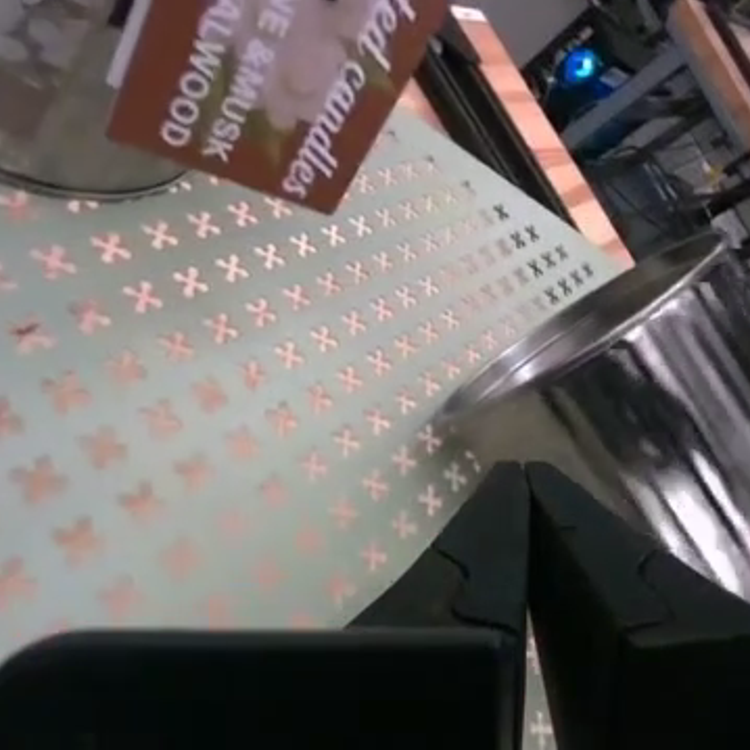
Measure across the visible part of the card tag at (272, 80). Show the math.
Physical span ≈ 3.9 cm
Opposite edges: (131, 50), (392, 107)
Apparent span = √((392 - 131)² + (107 - 50)²) = 267 px
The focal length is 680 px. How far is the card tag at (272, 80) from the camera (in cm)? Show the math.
Distance from the camera = focal length × physical span / apparent span = 680 × 3.9 / 267 = 9.9 cm
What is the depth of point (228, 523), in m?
0.14
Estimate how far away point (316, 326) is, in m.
0.18
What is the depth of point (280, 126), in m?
0.11
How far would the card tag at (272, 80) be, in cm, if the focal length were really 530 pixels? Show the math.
Distance from the camera = focal length × physical span / apparent span = 530 × 3.9 / 267 = 7.7 cm
